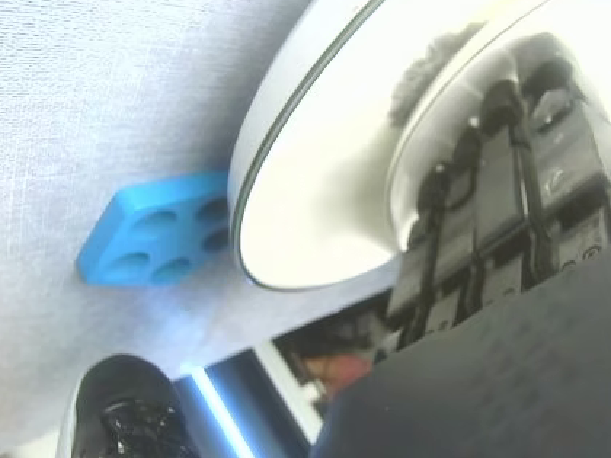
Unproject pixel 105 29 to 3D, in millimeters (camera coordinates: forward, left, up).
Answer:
(99, 36, 37)

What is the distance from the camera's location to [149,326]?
21.9cm

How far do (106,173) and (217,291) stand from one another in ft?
0.347

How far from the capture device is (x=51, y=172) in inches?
4.78

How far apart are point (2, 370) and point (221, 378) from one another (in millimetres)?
365

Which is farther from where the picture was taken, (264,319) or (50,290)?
(264,319)

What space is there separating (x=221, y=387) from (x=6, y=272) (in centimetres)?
41.1

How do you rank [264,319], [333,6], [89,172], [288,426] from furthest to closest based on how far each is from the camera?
[288,426] > [264,319] > [89,172] > [333,6]

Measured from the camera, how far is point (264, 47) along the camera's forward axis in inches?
4.79

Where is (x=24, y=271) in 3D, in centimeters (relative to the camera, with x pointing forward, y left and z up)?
(14.5, 7.5, -1.2)

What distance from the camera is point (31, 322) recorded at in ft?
0.549

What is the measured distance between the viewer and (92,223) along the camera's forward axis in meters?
0.143

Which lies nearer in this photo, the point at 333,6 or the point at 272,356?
the point at 333,6

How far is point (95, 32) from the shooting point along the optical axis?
99mm

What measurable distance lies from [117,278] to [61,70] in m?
0.073

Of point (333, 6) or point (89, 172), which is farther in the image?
point (89, 172)

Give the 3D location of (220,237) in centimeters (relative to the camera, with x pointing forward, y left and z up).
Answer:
(17.2, 2.8, -0.3)

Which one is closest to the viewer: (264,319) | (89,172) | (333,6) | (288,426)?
(333,6)

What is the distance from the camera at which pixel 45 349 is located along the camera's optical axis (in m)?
0.187

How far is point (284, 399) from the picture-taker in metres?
0.544

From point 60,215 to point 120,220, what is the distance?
0.013 m

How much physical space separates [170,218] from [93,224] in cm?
1.9

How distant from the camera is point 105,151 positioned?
0.124 m
